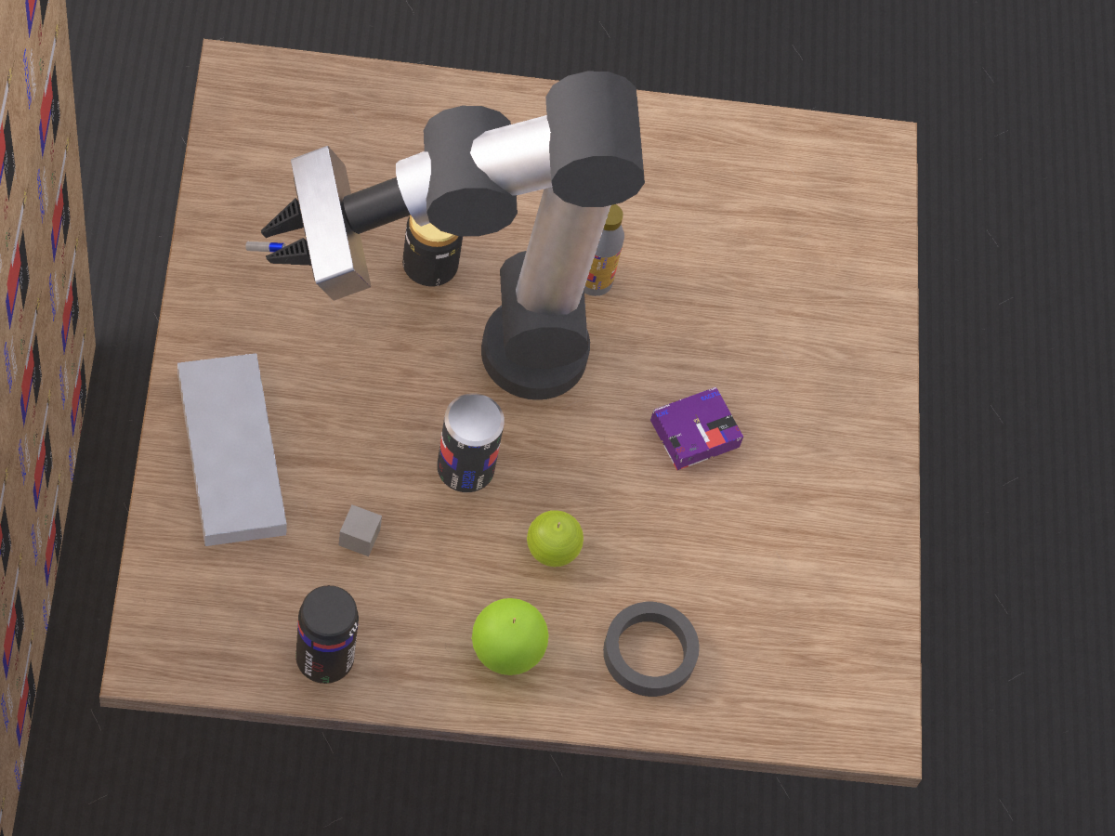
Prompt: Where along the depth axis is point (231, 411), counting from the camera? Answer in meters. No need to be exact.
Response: 2.9m.

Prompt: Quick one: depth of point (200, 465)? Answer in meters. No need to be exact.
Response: 2.9m.

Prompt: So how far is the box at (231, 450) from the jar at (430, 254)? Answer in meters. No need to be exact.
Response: 0.3m.

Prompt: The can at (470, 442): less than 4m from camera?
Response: Yes.

